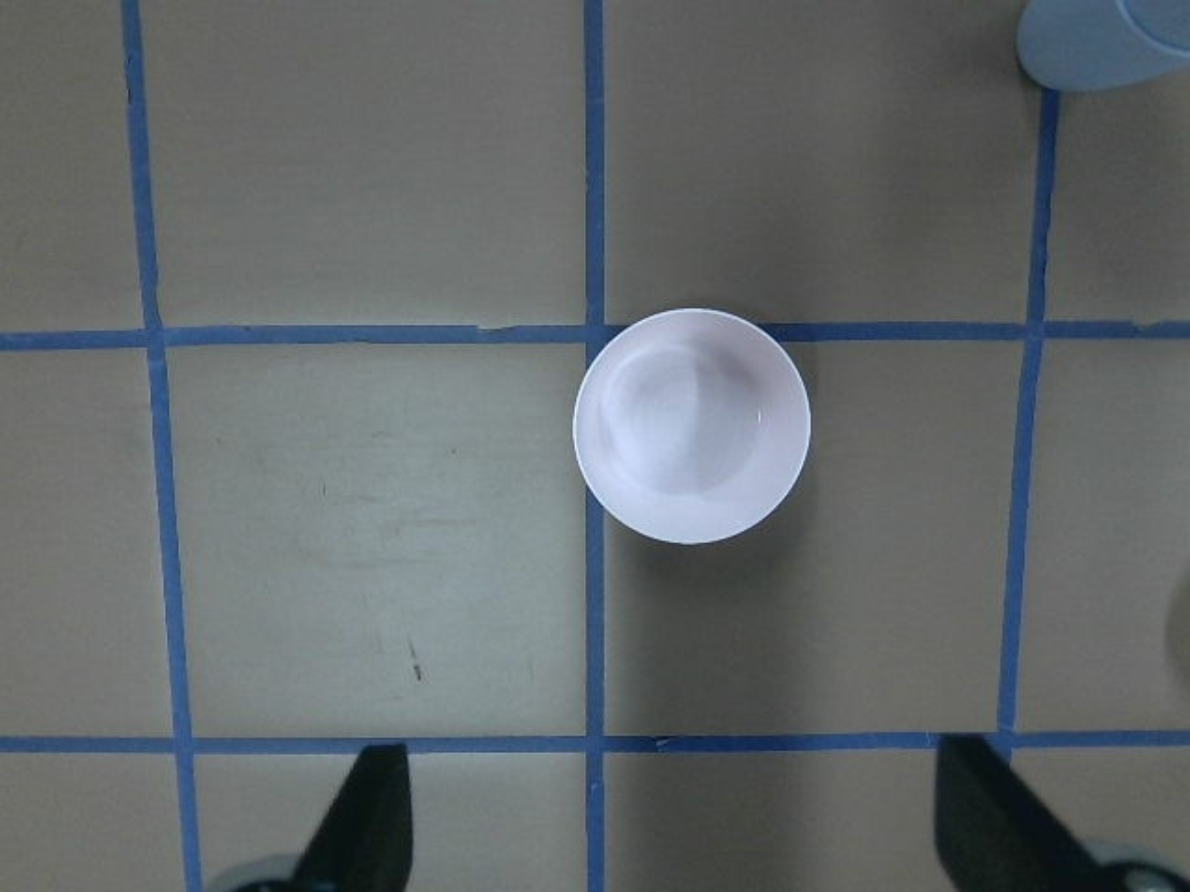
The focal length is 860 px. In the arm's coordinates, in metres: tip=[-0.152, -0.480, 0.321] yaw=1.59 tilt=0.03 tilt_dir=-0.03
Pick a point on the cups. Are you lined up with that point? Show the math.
Cups: pixel (1109, 41)
Spot straight below the gripper: (623, 475)
Gap right in the picture: about 0.219 m
Gap up in the picture: about 0.206 m
Picture right, in the arm's axes = (cos(yaw), sin(yaw)) = (cos(1.59), sin(1.59)) = (-0.019, 1.000)
Picture up, in the arm's axes = (-sin(yaw), cos(yaw)) = (-1.000, -0.019)
Move = gap right * picture right + gap up * picture up = 0.219 * (-0.019, 1.000) + 0.206 * (-1.000, -0.019) = (-0.210, 0.215) m
New position = tip + move = (-0.152, -0.480) + (-0.210, 0.215) = (-0.362, -0.265) m
Distance to move = sqrt((-0.210)^2 + 0.215^2) = 0.301 m
Lined up (within 0.02 m)? 0.301 >= 0.02, so no
